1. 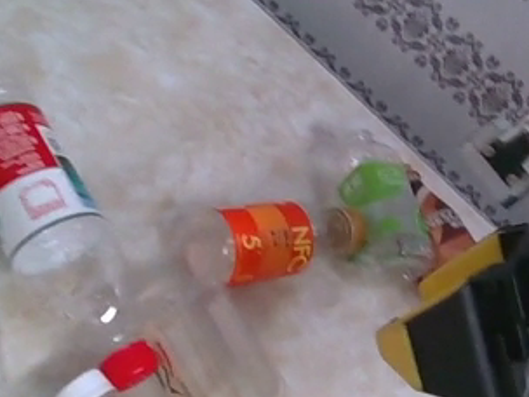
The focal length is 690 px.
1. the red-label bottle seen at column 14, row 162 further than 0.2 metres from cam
yes
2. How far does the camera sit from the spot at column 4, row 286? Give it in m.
The spot at column 4, row 286 appears at a camera distance of 0.44 metres.
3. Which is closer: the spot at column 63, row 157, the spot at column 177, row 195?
Between the spot at column 177, row 195 and the spot at column 63, row 157, the nearer to the camera turns out to be the spot at column 63, row 157.
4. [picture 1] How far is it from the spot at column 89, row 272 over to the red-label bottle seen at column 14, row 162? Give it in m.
The distance of the spot at column 89, row 272 from the red-label bottle seen at column 14, row 162 is about 0.09 metres.
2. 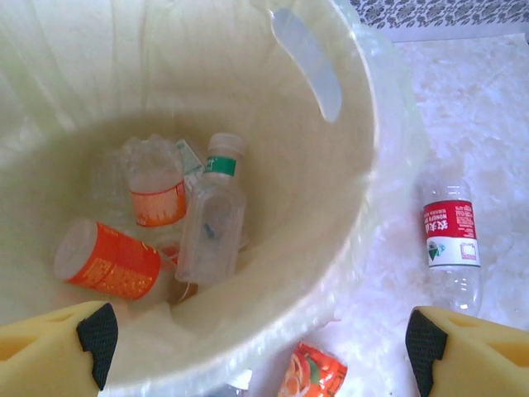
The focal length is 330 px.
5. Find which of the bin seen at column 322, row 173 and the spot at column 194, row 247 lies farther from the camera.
Between the bin seen at column 322, row 173 and the spot at column 194, row 247, the greater distance from the camera belongs to the spot at column 194, row 247.
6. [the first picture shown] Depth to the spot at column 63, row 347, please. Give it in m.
Along the camera's viewing axis, the spot at column 63, row 347 is 0.44 metres out.
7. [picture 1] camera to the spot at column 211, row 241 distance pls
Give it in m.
Seen from the camera, the spot at column 211, row 241 lies at a depth of 0.48 metres.
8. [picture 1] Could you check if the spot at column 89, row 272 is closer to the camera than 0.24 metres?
no
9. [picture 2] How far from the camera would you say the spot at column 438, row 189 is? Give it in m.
Measured from the camera, the spot at column 438, row 189 is 0.47 metres away.
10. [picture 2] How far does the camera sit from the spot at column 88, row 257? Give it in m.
The scene depth at the spot at column 88, row 257 is 0.27 metres.
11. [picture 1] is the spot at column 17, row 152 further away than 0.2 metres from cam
yes
